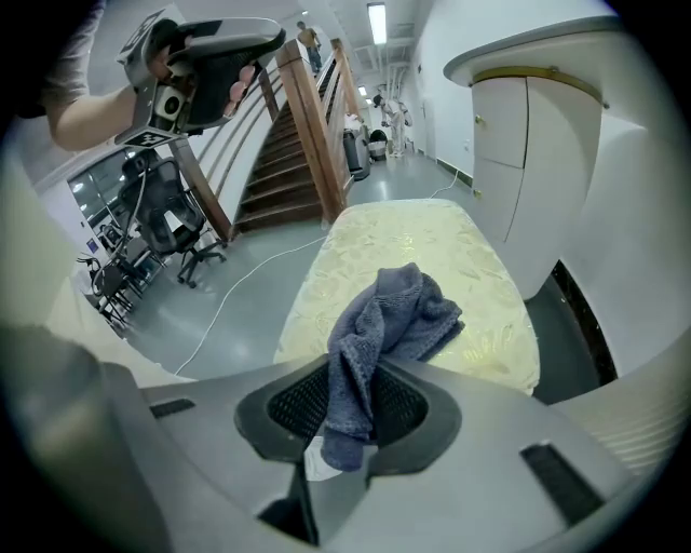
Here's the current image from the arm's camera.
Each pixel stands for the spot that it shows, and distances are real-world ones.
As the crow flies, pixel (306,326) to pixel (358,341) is 0.099 m.
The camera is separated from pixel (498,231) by 0.395 m.
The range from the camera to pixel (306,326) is 0.152 m.
